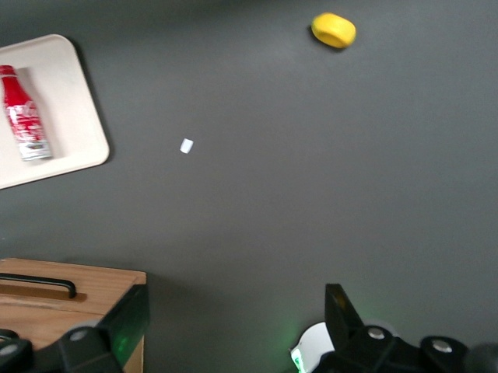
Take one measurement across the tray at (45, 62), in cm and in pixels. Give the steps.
Actual size ~ 27.5 cm
Edge pixels: (23, 42), (56, 174)
Size in the image = sqrt((56 - 23)**2 + (174 - 42)**2) = 136 px
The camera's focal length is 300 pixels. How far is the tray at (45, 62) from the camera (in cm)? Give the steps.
Distance = focal length * actual size / size in the image = 300 * 27.5 / 136 = 60.7 cm
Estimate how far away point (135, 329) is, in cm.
12.4
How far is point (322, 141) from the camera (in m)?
0.655
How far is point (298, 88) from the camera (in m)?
0.632
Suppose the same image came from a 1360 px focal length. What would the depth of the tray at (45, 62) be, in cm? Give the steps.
Distance = focal length * actual size / size in the image = 1360 * 27.5 / 136 = 275.0 cm
